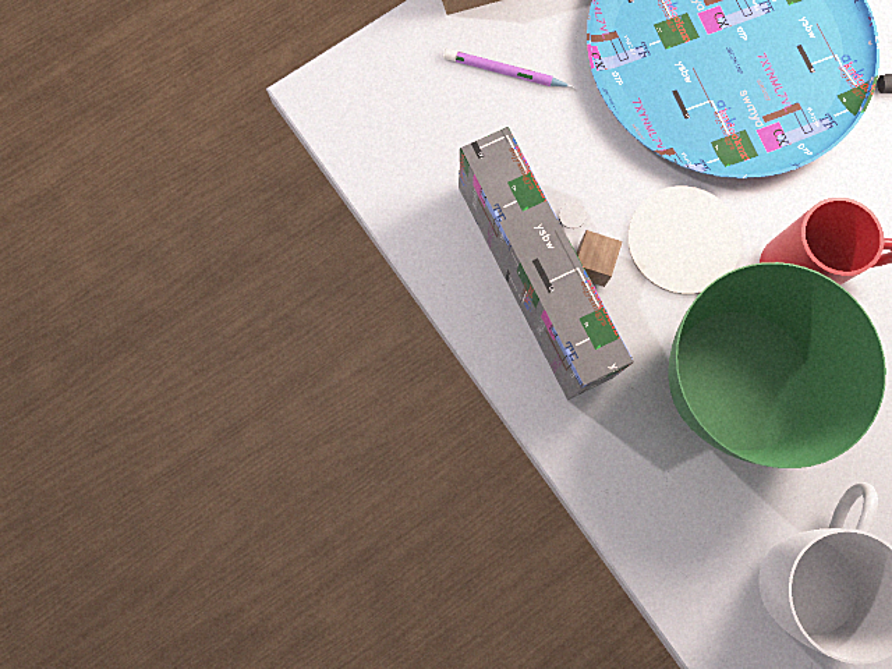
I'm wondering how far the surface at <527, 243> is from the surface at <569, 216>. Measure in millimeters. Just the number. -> 109
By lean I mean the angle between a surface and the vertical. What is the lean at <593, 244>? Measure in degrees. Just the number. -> 90
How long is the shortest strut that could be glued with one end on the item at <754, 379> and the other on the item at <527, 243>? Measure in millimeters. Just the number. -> 30
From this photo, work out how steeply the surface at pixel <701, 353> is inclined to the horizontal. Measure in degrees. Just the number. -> 0
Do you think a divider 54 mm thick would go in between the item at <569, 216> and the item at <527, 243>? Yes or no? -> no
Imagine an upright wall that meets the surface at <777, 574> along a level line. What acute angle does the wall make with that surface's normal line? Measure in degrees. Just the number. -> 87
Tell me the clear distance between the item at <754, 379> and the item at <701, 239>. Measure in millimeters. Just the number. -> 22
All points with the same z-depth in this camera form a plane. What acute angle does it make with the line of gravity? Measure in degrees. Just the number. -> 78
